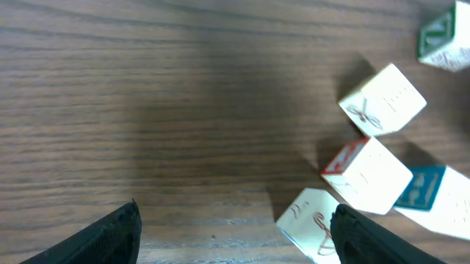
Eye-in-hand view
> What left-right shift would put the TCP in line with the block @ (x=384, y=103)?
Something like 9 cm to the right.
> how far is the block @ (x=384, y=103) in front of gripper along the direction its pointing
I'd say 6 cm.
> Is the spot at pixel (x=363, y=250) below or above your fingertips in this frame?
The spot at pixel (x=363, y=250) appears below the fingertips in the frame.
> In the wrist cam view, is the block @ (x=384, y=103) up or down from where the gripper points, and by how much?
The block @ (x=384, y=103) is 3 cm up.
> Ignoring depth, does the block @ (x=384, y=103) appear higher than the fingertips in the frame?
Yes.
